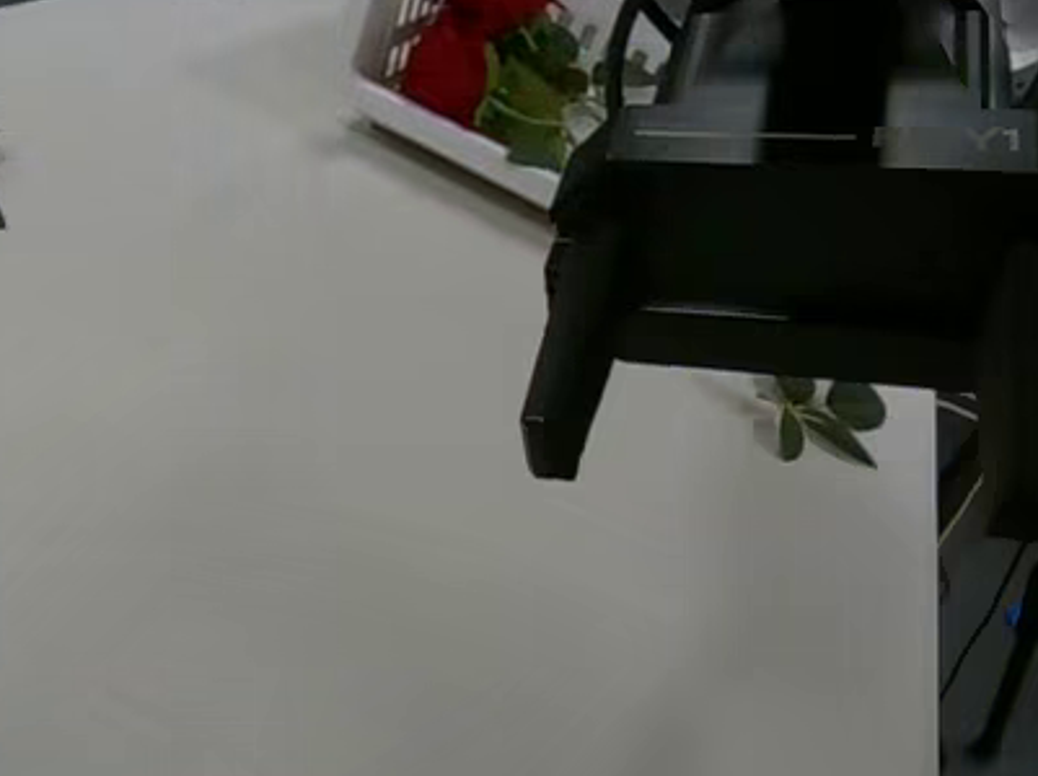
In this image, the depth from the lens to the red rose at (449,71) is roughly 74.4 centimeters.
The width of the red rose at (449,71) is 5.8 centimeters.
